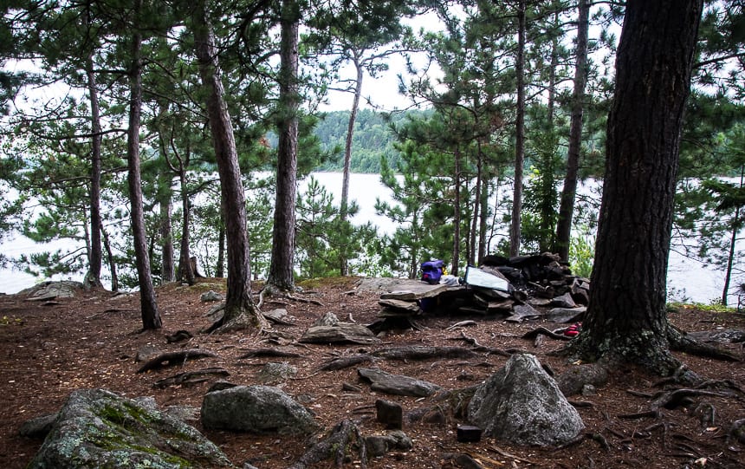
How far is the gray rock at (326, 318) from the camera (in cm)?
703.5
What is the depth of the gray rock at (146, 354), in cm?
599.6
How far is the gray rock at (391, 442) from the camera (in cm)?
307.4
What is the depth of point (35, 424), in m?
3.492
